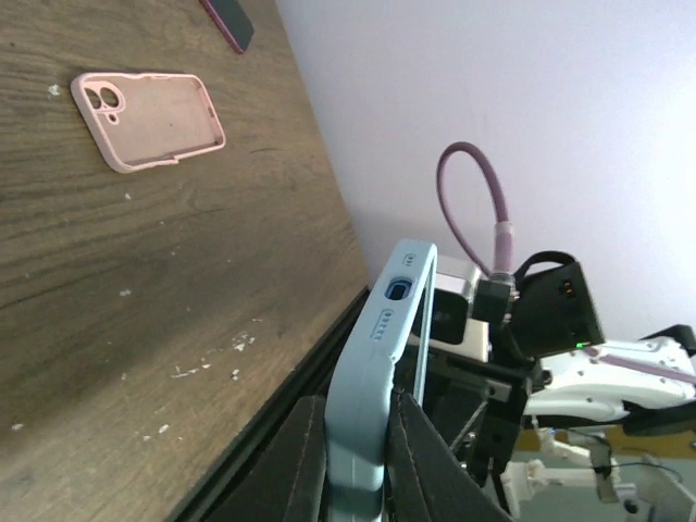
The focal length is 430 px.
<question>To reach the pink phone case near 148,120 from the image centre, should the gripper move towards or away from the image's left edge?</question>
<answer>Towards</answer>
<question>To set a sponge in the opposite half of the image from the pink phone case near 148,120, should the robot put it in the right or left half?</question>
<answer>Right</answer>
